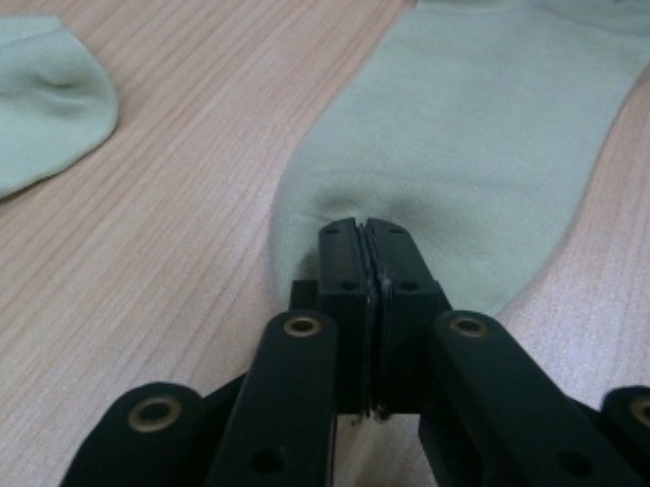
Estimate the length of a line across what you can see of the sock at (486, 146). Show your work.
Actual size ≈ 7.9 cm
Endpoints: (363, 70), (577, 203)
Size in the image = √((577 - 363)² + (203 - 70)²) = 252 px
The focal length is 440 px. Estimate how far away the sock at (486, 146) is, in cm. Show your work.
Depth = focal length · actual size / size in the image = 440 · 7.9 / 252 = 13.8 cm
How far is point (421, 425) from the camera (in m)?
0.07
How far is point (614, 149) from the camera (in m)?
0.13
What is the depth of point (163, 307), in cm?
11.3
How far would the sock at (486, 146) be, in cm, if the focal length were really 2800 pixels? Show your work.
Depth = focal length · actual size / size in the image = 2800 · 7.9 / 252 = 87.8 cm
